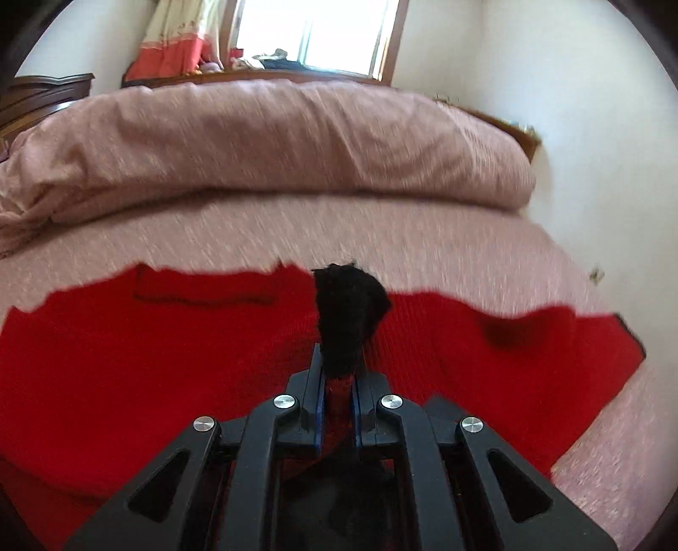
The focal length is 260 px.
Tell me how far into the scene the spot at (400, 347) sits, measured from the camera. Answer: ~16.2 cm
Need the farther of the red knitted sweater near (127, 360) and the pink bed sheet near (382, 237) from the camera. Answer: The pink bed sheet
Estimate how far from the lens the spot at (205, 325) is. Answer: ~16.2 cm
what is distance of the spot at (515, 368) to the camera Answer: ~15.5 cm
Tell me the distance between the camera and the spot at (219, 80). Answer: ~132.0 cm
